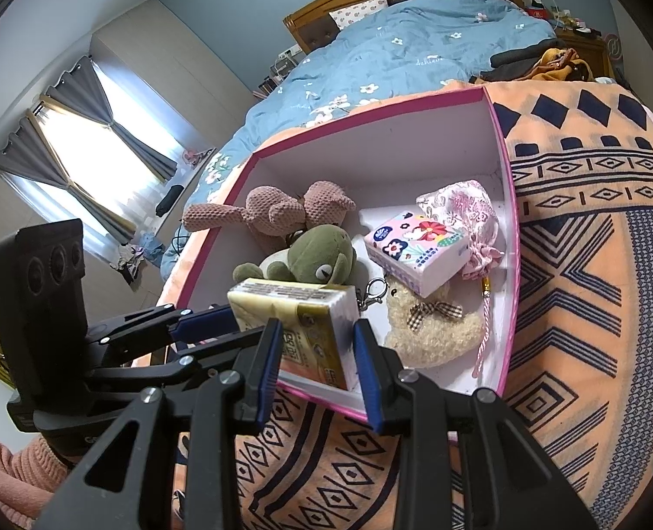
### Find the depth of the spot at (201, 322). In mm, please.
151 mm

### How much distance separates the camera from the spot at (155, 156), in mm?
2008 mm

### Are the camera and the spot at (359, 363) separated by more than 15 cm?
No

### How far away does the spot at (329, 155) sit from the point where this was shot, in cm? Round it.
29 cm

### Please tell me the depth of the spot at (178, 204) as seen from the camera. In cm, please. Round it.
203 cm

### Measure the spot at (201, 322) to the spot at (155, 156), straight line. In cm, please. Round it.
265 cm

